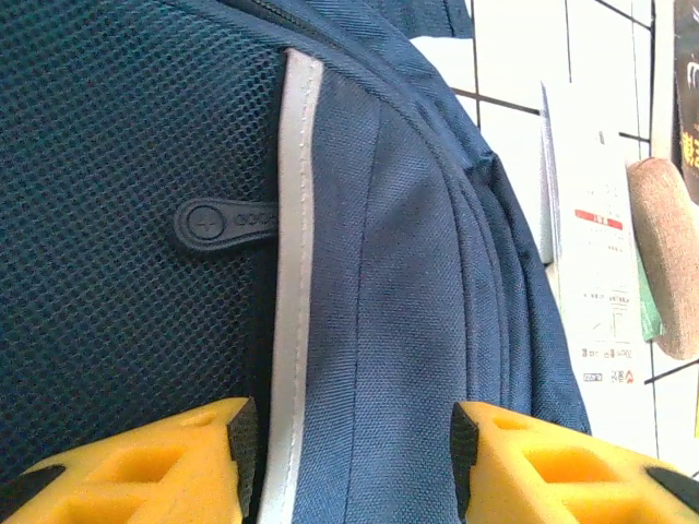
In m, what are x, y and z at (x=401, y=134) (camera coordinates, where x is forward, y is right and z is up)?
(0.134, 0.017, 0.040)

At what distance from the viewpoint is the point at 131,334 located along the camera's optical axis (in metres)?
0.089

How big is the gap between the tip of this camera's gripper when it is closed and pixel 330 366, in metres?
0.015

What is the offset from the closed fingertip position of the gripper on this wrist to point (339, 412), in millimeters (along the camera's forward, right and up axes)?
(10, -3, -1)

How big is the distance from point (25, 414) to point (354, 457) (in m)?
0.069

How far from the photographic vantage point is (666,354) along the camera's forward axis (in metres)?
0.333

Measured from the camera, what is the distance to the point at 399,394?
0.377ft

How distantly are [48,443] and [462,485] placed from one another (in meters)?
0.081

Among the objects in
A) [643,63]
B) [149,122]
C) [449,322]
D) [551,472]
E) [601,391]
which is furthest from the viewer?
[643,63]

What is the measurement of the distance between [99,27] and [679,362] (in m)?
0.478

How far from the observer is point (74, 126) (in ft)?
0.287

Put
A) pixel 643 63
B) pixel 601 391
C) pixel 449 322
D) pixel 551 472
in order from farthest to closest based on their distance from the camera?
pixel 643 63
pixel 601 391
pixel 449 322
pixel 551 472

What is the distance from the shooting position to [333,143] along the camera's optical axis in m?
0.114

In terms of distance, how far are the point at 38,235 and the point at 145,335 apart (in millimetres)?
28

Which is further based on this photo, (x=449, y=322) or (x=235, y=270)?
(x=449, y=322)

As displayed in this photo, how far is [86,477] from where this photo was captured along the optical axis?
6.2cm

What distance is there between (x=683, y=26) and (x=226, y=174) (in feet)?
1.528

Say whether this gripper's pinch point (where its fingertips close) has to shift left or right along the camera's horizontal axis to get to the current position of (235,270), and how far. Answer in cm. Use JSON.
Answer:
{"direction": "left", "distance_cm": 2.7}

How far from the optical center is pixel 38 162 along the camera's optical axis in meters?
0.084

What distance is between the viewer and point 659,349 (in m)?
0.362

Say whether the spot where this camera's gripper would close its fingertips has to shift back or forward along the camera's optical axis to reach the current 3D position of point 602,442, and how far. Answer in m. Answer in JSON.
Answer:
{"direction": "back", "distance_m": 0.022}

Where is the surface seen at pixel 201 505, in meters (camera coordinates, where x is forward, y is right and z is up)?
(0.063, -0.021, -0.035)

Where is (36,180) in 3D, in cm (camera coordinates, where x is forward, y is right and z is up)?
(8.3, -6.0, 1.6)

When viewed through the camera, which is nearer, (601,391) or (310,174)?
(310,174)

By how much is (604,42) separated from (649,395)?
11.17 inches

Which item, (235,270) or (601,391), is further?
(601,391)

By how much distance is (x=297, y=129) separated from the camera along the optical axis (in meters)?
0.108
